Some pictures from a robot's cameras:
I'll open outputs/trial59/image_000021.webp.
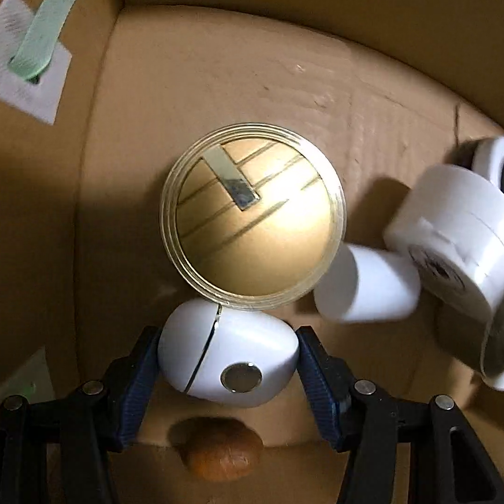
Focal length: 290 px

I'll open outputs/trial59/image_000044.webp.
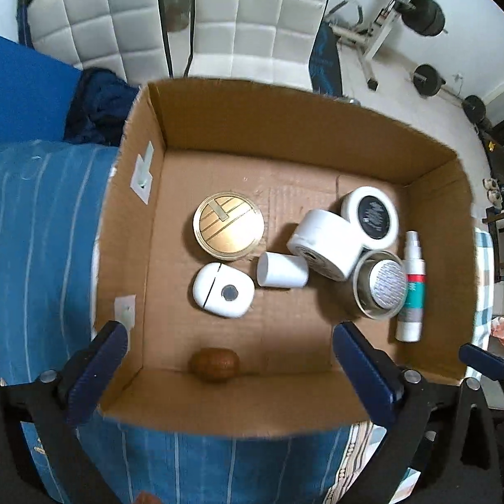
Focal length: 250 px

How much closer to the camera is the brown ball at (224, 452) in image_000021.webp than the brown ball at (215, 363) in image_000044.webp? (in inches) 4.0 inches
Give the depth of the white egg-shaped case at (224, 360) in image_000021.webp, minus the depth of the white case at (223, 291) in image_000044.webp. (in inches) -5.1 inches
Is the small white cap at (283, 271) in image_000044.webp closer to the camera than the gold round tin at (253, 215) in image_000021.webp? no
